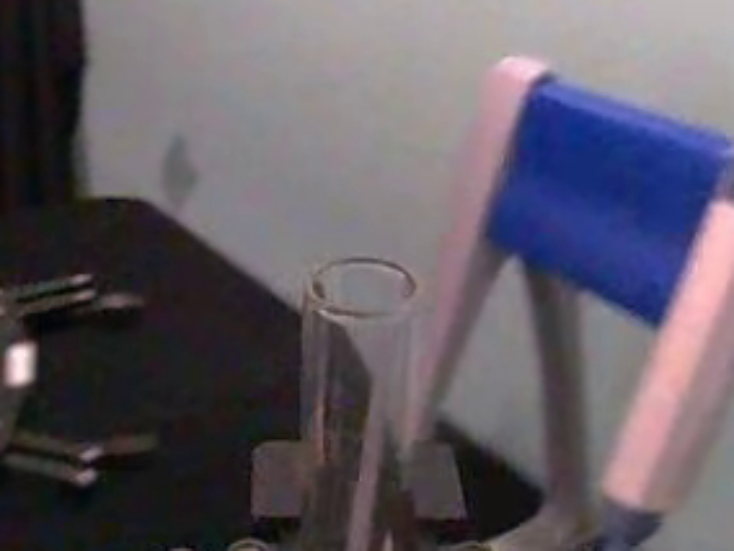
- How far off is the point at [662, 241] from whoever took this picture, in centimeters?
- 35.7 centimeters.
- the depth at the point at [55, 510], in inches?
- 21.9 inches.
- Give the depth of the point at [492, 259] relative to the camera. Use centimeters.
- 42.7 centimeters.
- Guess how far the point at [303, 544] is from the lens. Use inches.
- 5.8 inches.
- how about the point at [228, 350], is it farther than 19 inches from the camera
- Yes.
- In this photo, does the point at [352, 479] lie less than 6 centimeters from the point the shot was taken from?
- No.
